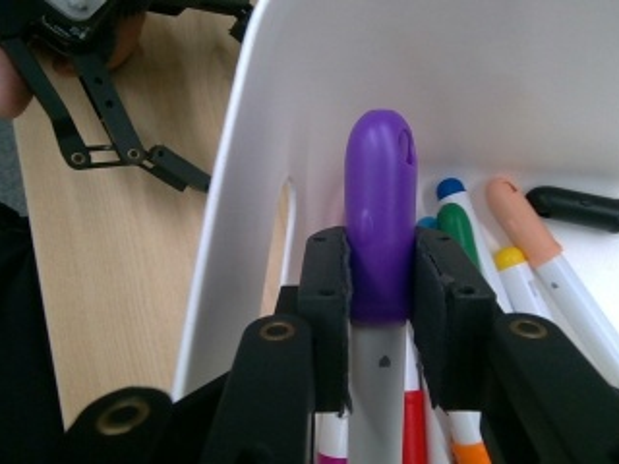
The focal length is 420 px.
Could you figure out which of the spot at pixel (264, 89) and the spot at pixel (66, 306) is farther away?
Answer:
spot at pixel (66, 306)
Can you tell if the spot at pixel (426, 308) is closer to the camera than the spot at pixel (590, 217)? (Y/N)
Answer:
Y
Looking at this photo, what's the depth of the spot at pixel (277, 78), in centimeters? Leave out the unit.
Answer:
10.0
The spot at pixel (389, 97) — depth, in centimeters? Leave out the unit.
Answer:
14.8
Estimate depth: the spot at pixel (95, 225). In centimeters, please. Leave out the unit.
Answer:
24.0
Between the spot at pixel (66, 306) and the spot at pixel (264, 89), what's the distance, in centimeters? Leave out the unit.
Answer:
19.4
Estimate how far the spot at pixel (389, 97) lies from the spot at pixel (277, 78) in the physical scene. In centimeters, please. Leave out the unit.
Answer:
6.1
Please determine how far apart the spot at pixel (426, 308) and the spot at pixel (590, 217) are. In centimeters, please. Leave out the unit.
Answer:
16.0
